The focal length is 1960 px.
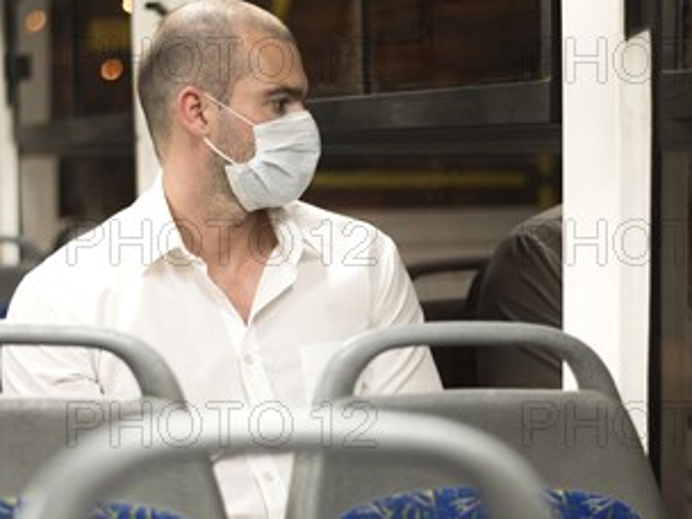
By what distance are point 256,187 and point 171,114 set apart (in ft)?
0.73

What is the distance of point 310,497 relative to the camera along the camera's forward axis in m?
2.08

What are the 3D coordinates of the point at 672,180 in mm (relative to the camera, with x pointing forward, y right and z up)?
(2974, 493, 118)

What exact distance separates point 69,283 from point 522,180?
6.54ft

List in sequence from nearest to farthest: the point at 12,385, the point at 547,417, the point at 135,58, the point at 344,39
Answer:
1. the point at 547,417
2. the point at 12,385
3. the point at 344,39
4. the point at 135,58

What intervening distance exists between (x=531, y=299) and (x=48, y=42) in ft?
10.6

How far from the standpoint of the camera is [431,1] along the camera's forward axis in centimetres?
406

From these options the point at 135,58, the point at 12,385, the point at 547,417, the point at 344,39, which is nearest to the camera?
the point at 547,417

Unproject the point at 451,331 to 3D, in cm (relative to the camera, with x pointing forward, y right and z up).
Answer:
(221, 12, -8)

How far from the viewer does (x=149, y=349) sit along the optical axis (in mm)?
2065

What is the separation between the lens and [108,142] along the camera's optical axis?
5.63m

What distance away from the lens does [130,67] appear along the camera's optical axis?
5.44 m

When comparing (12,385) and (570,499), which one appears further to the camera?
(12,385)

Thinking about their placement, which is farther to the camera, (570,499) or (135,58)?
(135,58)

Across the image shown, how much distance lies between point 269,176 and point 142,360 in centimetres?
102

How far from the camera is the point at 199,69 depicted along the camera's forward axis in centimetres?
311

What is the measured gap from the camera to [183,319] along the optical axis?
2924 millimetres

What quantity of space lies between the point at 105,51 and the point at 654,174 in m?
3.06

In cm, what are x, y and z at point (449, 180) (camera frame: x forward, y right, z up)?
(522, 28, 21)

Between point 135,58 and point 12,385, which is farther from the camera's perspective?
point 135,58

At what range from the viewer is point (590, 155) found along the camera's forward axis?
303 cm

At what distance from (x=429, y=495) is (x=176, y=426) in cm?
79

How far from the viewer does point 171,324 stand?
292 cm
